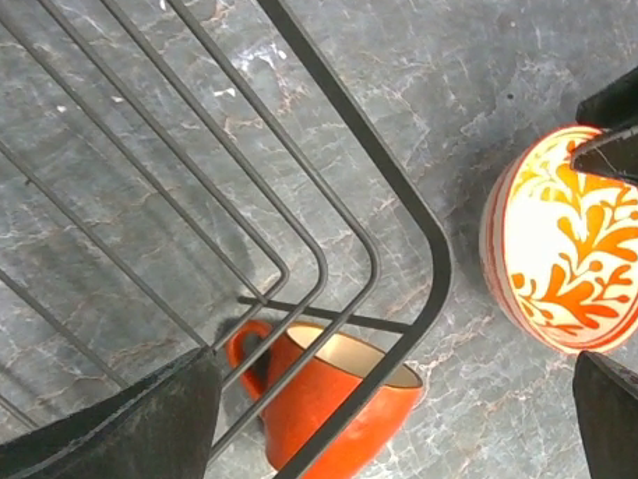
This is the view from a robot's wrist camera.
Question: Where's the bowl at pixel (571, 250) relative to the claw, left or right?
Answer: right

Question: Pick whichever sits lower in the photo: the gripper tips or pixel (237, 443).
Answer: pixel (237, 443)

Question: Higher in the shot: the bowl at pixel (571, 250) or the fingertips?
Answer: the bowl at pixel (571, 250)

